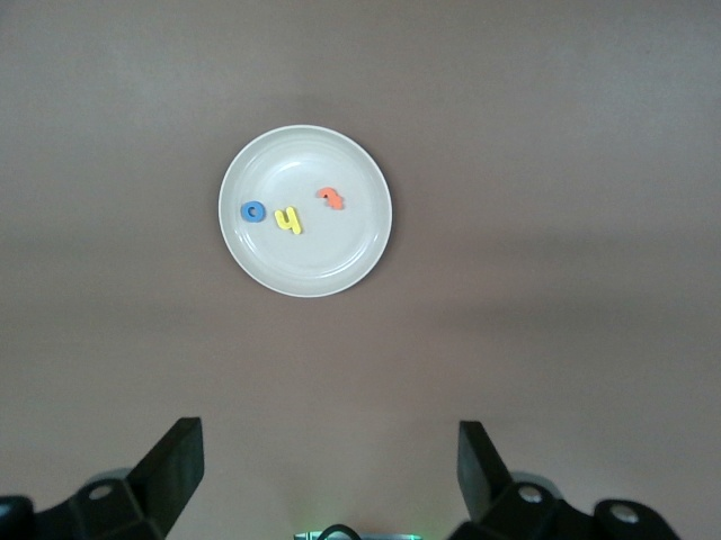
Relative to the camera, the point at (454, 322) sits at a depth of 56.0 centimetres.
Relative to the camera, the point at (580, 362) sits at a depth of 57.2 centimetres.
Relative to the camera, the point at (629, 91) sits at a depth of 48.1 centimetres.
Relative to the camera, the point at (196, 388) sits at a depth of 59.7 centimetres.
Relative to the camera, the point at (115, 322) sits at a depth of 57.1 centimetres.
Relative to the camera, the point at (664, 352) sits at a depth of 56.5 centimetres.
